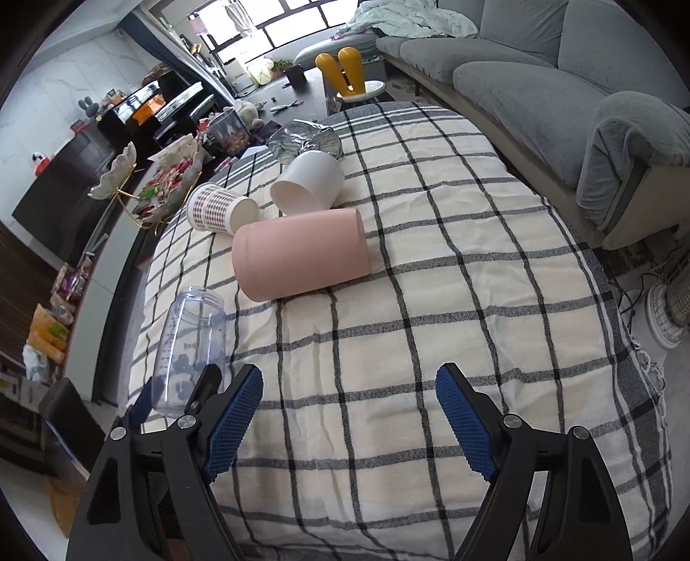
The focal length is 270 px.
Operator: Which is the more distant of the white cup seen at (311, 181) and the pink cup seen at (300, 257)?
Robot: white cup
Operator: how far is it the white cup seen at (311, 181) to the woven checked cloth seen at (431, 302)
Report lengths in mm. Just the number.
Robot: 160
Operator: Please report the distance between the lens and the woven checked cloth seen at (431, 302). Report lengths in mm. Just the number.
Robot: 205
Operator: Give me the direct distance from the pink cup seen at (300, 257) to point (556, 220). Report lengths in mm. Just the number.
Robot: 246
